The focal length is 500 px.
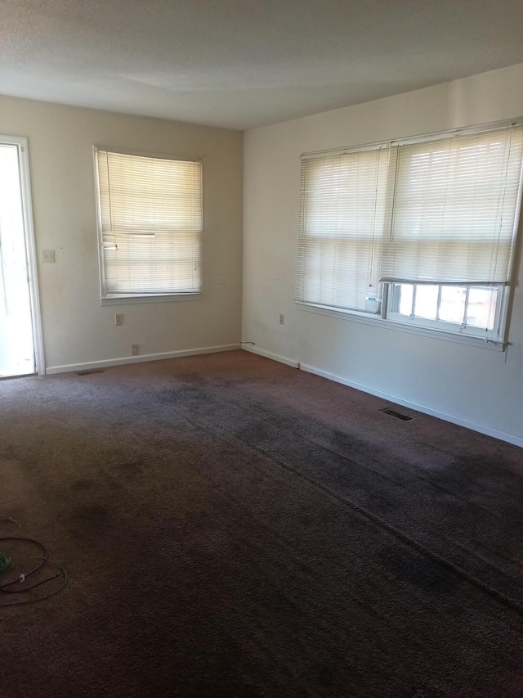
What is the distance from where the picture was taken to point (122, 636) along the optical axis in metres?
1.79

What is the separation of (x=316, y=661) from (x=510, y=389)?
8.14 ft

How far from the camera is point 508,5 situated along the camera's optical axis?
7.71ft

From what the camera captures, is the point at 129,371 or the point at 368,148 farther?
the point at 129,371

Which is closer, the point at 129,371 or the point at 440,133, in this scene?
the point at 440,133

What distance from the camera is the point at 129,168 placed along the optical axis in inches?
196

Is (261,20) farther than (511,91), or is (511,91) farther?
(511,91)

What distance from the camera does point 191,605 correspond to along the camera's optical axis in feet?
6.39

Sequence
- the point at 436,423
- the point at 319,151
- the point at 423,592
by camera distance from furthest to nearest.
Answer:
1. the point at 319,151
2. the point at 436,423
3. the point at 423,592

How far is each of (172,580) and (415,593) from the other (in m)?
1.00

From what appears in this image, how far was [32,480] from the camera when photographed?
2867 mm

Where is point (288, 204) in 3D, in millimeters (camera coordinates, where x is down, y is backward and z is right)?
(-1490, -5160, 282)

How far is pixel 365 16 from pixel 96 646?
3.00m

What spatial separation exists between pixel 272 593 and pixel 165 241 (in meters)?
4.09

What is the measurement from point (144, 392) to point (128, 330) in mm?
1089

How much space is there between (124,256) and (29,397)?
5.61 feet

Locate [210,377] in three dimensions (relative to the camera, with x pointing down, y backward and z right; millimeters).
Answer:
(281, -4930, -503)

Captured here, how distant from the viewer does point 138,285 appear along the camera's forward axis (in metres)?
5.27

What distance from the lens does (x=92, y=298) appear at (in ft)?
16.4

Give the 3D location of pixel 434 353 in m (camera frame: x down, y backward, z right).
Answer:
(0.04, -3.94, 1.36)

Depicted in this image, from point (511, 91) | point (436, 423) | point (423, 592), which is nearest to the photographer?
point (423, 592)

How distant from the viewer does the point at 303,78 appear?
3.57 metres

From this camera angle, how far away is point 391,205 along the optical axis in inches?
162
